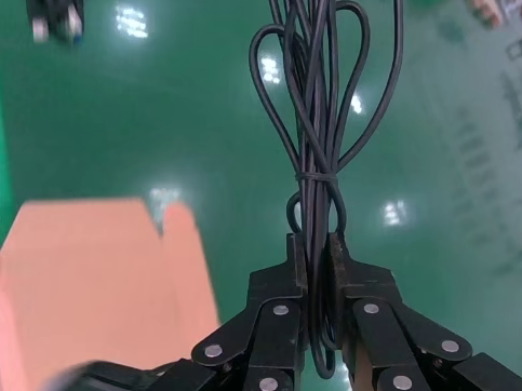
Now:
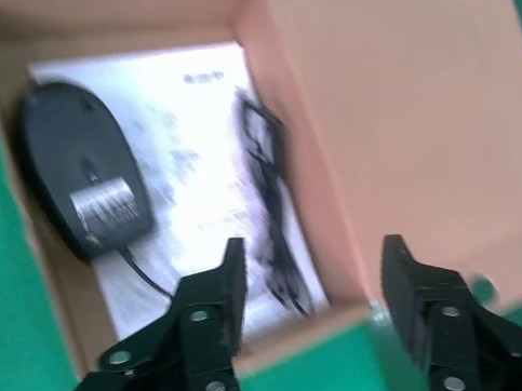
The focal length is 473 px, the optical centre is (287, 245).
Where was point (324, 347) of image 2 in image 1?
out of view
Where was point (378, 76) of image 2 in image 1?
[87, 319]
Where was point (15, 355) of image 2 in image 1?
out of view
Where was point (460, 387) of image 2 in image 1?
on the gripper
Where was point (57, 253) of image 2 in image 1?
out of view
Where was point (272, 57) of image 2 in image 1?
[2, 303]
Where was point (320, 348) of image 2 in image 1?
out of view
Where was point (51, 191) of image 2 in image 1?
out of view
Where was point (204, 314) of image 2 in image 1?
on the gripper
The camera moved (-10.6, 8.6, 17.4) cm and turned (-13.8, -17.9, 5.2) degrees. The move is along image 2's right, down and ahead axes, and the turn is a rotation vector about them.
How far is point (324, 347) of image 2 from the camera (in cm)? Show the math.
Same point in image 1: out of view, so can't triangulate
Depth by eye ≈ 35.9 cm
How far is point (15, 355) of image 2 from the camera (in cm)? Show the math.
Same point in image 1: out of view, so can't triangulate
Depth by eye ≈ 27.0 cm
